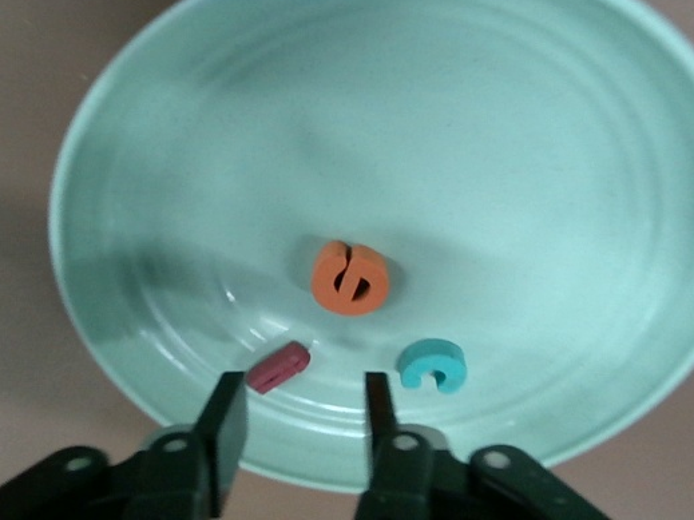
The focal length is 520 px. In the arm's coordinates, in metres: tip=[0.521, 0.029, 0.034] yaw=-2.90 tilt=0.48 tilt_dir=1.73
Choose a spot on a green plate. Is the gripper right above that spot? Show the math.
Green plate: pixel (460, 106)
Going straight down, the gripper lands at: (310, 333)
Error right in the picture: about 0.046 m
Error up in the picture: about 0.086 m
Picture right, in the arm's axes = (cos(yaw), sin(yaw)) = (cos(-2.90), sin(-2.90)) = (-0.971, -0.239)
Picture up, in the arm's axes = (-sin(yaw), cos(yaw)) = (0.239, -0.971)
Move = error right * picture right + error up * picture up = 0.046 * (-0.971, -0.239) + 0.086 * (0.239, -0.971) = (-0.024, -0.095) m
Goal = tip + move = (0.521, 0.029) + (-0.024, -0.095) = (0.497, -0.066) m
Length of the move = sqrt((-0.024)^2 + (-0.095)^2) = 0.098 m
Lined up (within 0.02 m)? 0.098 >= 0.02, so no
